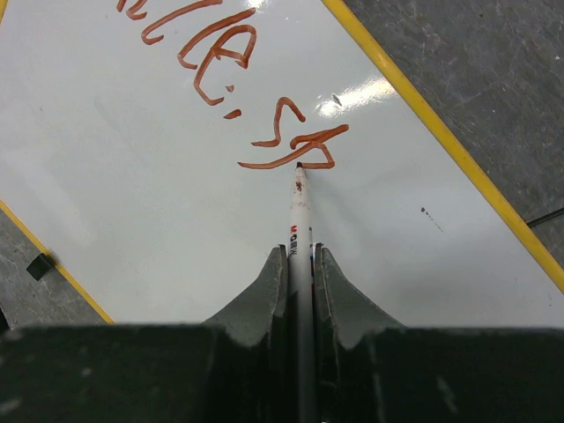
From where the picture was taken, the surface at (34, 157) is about 27 centimeters away.
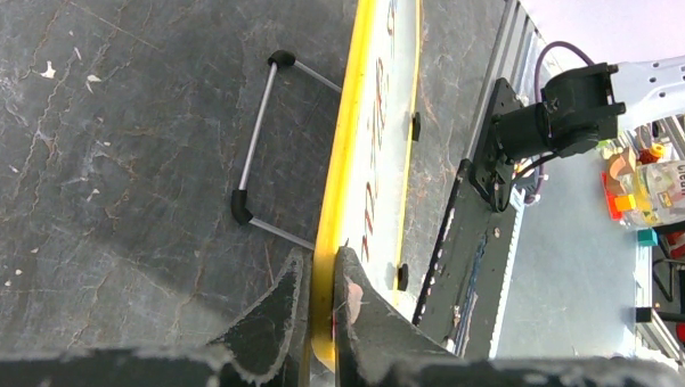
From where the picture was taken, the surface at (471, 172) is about 58 centimeters away.
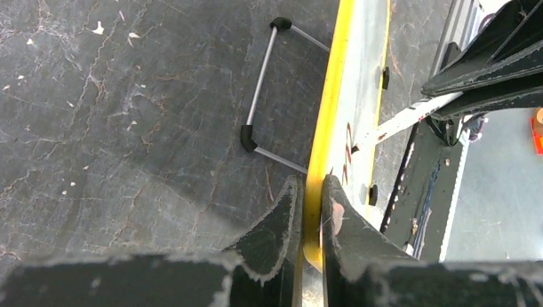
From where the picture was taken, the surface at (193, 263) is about 4 centimeters away.
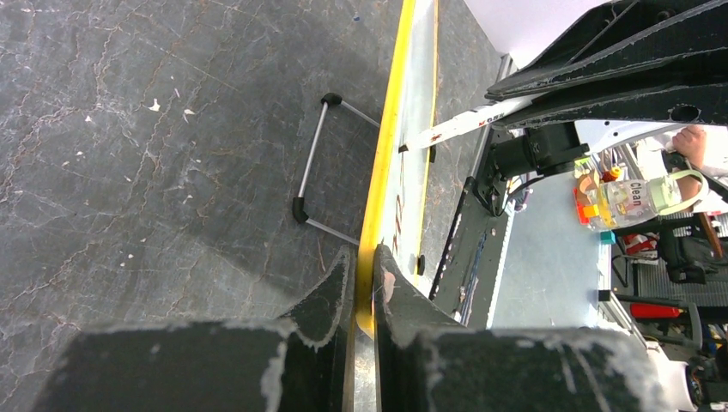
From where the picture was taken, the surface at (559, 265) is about 74 centimeters away.
